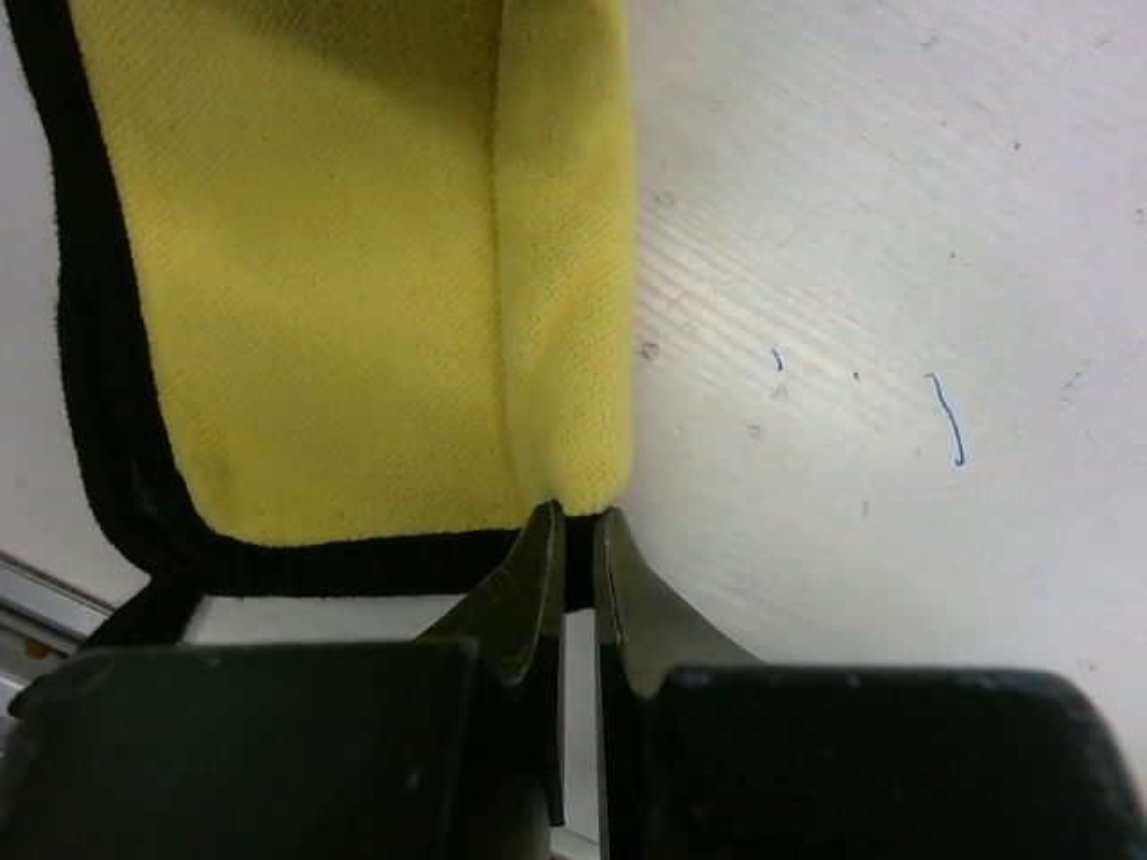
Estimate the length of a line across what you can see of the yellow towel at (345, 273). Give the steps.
Real span ≈ 10.8 cm
Opposite edges: (137, 273), (631, 273)
Span in the image = 631 - 137 = 494 px
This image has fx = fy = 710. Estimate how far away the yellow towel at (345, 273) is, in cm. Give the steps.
Distance = focal length * real span / span in the image = 710 * 10.8 / 494 = 15.5 cm
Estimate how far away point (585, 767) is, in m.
0.175
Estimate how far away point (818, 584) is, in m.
0.173
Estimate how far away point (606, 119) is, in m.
0.146
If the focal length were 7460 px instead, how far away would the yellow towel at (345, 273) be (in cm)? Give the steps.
Distance = focal length * real span / span in the image = 7460 * 10.8 / 494 = 163.1 cm
